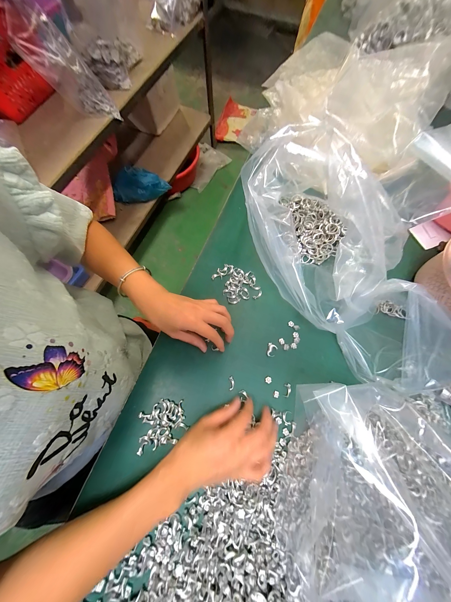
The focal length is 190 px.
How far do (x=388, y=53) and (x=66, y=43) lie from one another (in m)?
0.828

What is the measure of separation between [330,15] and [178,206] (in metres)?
0.965

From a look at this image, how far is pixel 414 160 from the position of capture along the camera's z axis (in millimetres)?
341

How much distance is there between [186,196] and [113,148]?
0.464m

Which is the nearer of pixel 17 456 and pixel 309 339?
pixel 17 456

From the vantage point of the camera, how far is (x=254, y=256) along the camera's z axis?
1.148 ft

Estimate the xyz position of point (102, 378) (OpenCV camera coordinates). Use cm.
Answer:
(-14.4, 9.1, 22.3)

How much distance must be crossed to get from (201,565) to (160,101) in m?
1.734

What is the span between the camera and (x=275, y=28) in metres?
1.594

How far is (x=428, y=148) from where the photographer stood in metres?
0.292

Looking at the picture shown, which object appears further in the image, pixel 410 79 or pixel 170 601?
pixel 410 79

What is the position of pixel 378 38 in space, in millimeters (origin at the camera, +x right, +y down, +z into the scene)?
(366, -627, 456)

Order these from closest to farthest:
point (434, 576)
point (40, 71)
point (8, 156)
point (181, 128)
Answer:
1. point (8, 156)
2. point (434, 576)
3. point (40, 71)
4. point (181, 128)

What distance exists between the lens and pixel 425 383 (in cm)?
26.3

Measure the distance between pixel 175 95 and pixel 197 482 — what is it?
1801 millimetres

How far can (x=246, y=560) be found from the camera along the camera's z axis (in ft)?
0.774

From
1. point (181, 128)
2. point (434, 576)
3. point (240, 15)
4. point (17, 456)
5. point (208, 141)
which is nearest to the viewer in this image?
point (17, 456)

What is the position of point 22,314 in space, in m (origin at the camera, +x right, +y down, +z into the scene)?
(-0.162, 0.011, 0.152)

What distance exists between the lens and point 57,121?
0.609m

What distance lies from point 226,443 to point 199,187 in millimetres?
1414

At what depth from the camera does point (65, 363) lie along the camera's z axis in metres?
0.170

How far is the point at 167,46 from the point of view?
2.533 ft

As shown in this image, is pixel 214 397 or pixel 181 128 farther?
pixel 181 128
